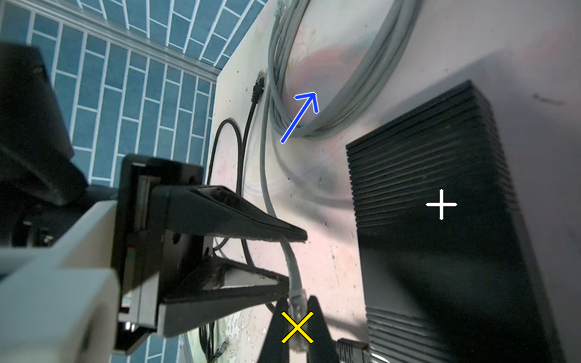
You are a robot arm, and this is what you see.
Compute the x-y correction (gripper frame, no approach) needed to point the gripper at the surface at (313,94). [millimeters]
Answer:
22 millimetres right, 75 millimetres up
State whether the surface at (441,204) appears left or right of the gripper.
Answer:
Right
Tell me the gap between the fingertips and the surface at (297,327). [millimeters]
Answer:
About 14 millimetres
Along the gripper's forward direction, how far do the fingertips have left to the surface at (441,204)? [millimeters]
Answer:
About 13 millimetres
